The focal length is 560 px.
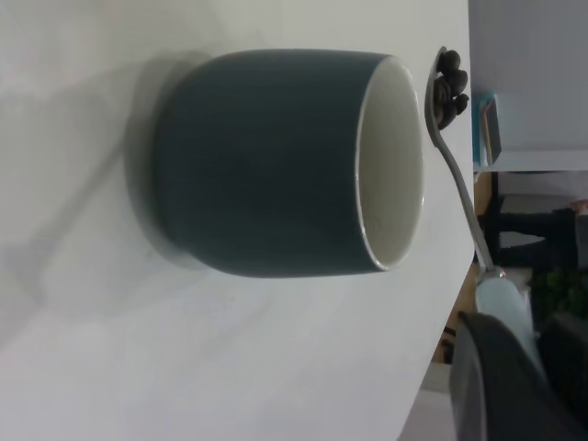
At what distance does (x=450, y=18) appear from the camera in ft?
2.126

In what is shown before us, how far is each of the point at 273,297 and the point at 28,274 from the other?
156mm

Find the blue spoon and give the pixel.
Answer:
[460,178]

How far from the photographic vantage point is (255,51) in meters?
0.219

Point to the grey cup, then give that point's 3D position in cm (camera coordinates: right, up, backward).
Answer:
(267, 162), at (-1.1, 2.2, -19.4)

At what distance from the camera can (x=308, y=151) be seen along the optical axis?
188 millimetres

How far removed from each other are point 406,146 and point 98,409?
163 millimetres

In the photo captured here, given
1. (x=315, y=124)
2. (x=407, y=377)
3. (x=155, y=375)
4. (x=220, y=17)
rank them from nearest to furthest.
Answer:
(x=315, y=124)
(x=155, y=375)
(x=220, y=17)
(x=407, y=377)

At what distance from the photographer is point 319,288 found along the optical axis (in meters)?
0.368

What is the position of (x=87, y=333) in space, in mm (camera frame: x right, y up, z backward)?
(-76, -38, -203)

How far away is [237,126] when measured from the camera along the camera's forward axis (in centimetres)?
19.8

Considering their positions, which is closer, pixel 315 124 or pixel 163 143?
pixel 315 124

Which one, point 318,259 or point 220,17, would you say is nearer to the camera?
point 318,259

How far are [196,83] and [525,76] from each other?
1439mm

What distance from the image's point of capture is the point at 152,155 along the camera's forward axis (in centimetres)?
22.3

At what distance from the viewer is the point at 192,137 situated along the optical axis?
20.6 centimetres

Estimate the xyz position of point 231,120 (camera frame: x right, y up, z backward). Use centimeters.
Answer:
(-2.4, 3.8, -20.0)

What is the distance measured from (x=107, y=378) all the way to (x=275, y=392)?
134mm

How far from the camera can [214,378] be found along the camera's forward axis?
0.896 ft
